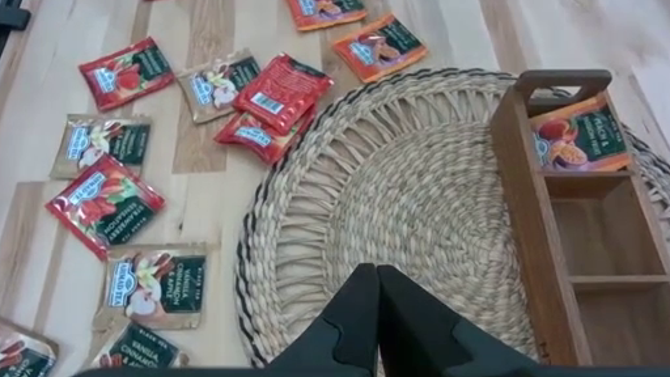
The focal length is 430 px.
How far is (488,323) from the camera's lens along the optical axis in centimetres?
29.9

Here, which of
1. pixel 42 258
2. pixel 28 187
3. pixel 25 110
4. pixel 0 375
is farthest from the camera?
pixel 25 110

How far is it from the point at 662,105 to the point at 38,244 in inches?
22.09

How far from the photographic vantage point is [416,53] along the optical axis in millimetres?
427

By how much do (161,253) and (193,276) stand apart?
0.03 m

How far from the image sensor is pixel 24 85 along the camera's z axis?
40.6 centimetres

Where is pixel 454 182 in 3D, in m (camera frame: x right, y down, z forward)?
(0.100, -0.005, 0.356)

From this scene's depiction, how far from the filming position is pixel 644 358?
278mm

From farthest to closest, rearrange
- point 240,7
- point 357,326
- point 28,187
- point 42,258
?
point 240,7 > point 28,187 > point 42,258 > point 357,326

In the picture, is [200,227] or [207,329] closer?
[207,329]

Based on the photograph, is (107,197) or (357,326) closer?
(357,326)

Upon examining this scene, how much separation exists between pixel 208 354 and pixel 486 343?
269mm

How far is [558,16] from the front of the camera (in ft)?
1.50

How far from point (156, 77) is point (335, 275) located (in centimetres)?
25.7

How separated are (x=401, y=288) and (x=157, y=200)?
30.1cm

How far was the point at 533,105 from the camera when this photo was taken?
352 millimetres

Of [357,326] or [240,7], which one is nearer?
[357,326]

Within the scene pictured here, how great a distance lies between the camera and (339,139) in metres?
0.38

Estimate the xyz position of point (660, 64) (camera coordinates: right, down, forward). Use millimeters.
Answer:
(326, -124, 426)

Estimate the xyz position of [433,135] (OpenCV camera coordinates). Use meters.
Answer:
(0.088, -0.047, 0.380)

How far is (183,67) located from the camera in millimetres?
418

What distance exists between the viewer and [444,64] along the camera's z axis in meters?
0.42

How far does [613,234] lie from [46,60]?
53.0cm
